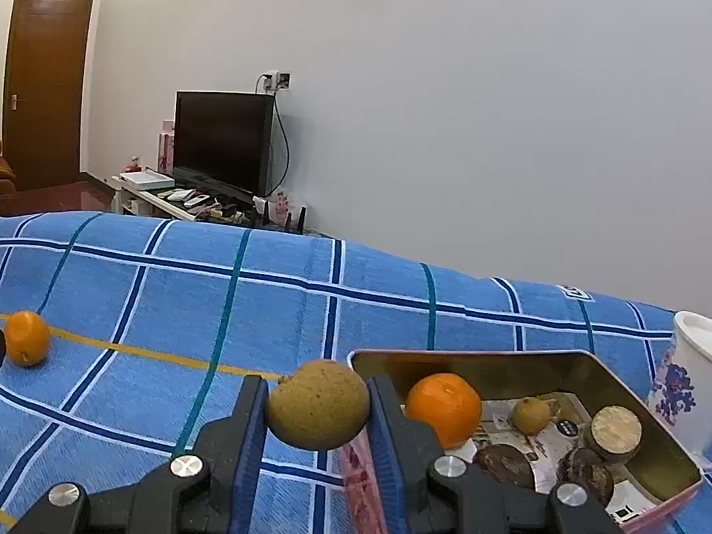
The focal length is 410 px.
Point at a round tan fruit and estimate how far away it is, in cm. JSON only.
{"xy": [318, 403], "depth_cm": 10.4}
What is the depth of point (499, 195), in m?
1.175
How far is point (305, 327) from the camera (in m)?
0.305
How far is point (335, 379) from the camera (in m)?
0.108
